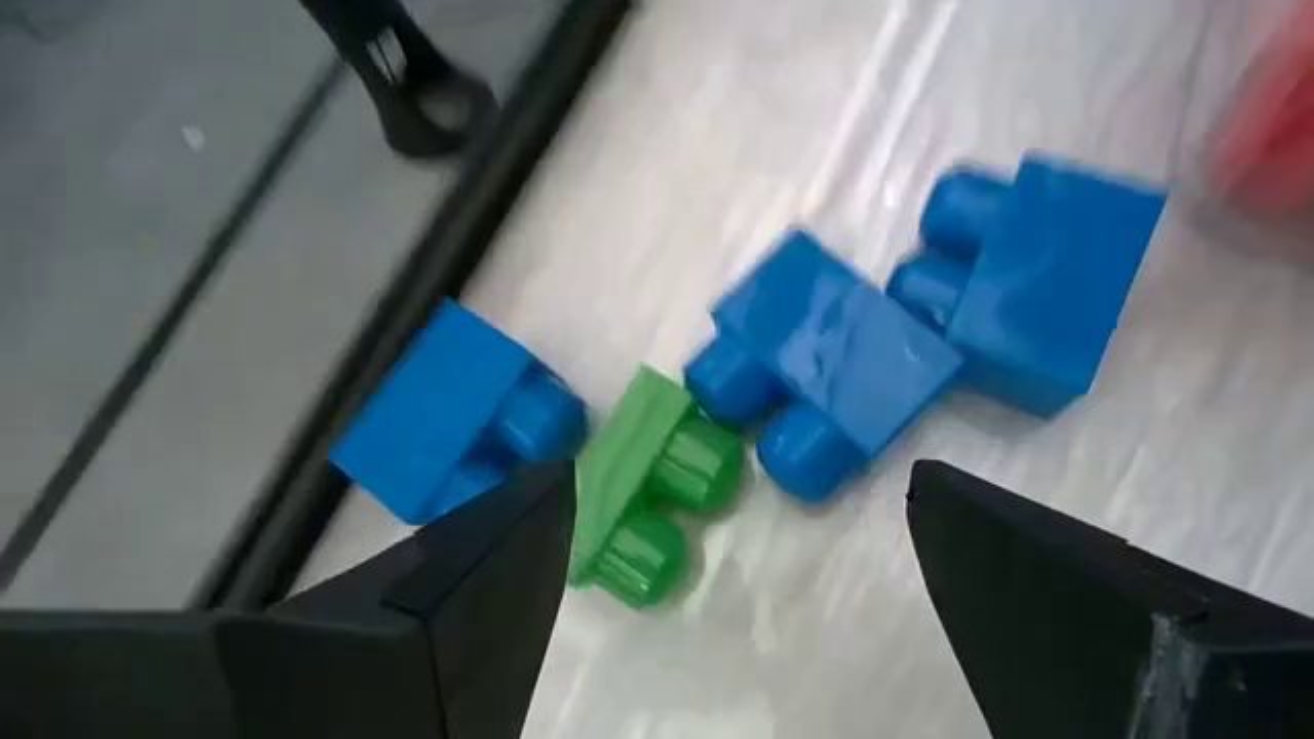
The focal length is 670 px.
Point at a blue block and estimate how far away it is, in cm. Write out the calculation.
Location: (473, 411)
Endpoints: (395, 515), (529, 354)
Span in the image = √((529 - 395)² + (515 - 354)²) = 209 px
Real span ≈ 6.2 cm
Depth = focal length × real span / span in the image = 670 × 6.2 / 209 = 19.9 cm
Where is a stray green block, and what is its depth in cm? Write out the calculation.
Location: (664, 458)
Endpoints: (586, 584), (698, 411)
Span in the image = √((698 - 586)² + (584 - 411)²) = 206 px
Real span ≈ 5.8 cm
Depth = focal length × real span / span in the image = 670 × 5.8 / 206 = 18.9 cm
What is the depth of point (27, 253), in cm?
160.1
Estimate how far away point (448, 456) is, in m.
0.20
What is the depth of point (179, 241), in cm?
150.1
